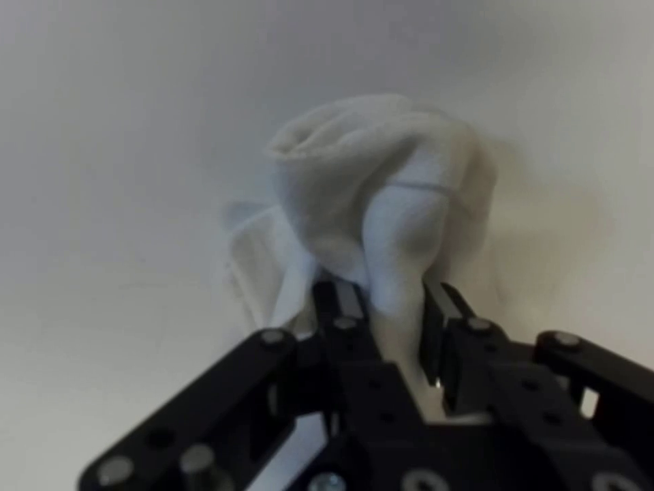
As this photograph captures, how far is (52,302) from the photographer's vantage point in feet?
0.585

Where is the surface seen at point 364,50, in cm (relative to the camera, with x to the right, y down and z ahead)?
(1.2, -6.5, 16.7)

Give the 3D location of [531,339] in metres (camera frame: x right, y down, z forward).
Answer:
(0.078, 0.036, 0.197)

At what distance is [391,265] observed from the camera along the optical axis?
0.498ft

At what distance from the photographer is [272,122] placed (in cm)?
16.9

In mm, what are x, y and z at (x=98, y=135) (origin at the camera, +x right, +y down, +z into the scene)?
(-76, -37, 162)

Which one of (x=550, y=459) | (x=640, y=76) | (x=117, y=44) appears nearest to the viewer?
(x=550, y=459)

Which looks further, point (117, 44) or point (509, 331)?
point (509, 331)

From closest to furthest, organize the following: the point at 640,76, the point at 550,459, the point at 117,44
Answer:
the point at 550,459 < the point at 117,44 < the point at 640,76

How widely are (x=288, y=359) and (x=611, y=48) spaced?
0.498 feet

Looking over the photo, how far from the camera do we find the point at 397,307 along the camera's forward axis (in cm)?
15.2

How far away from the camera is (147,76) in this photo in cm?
16.1

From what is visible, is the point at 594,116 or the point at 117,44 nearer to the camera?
the point at 117,44

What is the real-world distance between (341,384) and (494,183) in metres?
0.104

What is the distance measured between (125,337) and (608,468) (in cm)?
15.9

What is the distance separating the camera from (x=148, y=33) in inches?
6.26

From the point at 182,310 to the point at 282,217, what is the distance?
0.171 ft

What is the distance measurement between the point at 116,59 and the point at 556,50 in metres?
0.146

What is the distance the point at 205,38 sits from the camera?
161 millimetres

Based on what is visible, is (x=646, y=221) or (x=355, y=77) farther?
(x=646, y=221)

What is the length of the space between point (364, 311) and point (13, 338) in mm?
136

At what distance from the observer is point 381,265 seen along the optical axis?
0.153 m

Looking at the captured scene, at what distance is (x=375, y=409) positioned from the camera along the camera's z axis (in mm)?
92
